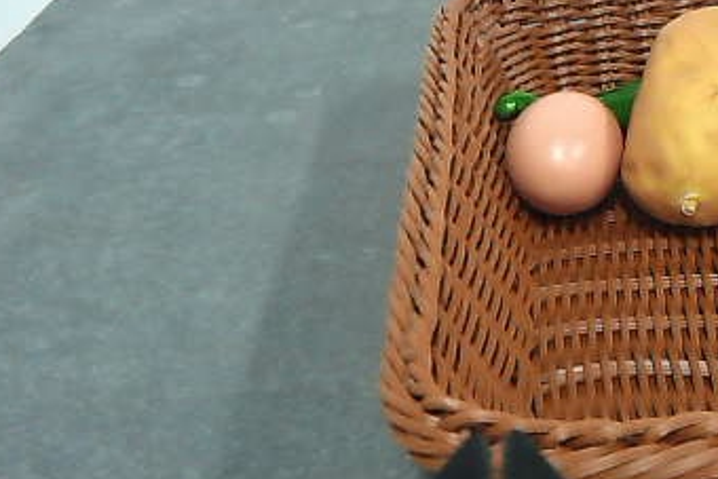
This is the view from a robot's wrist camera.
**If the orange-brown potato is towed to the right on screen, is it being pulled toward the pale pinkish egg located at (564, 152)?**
No.

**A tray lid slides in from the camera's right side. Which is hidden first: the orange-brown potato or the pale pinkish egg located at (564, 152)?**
The orange-brown potato.

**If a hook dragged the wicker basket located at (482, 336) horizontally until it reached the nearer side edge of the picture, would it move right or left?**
Right.

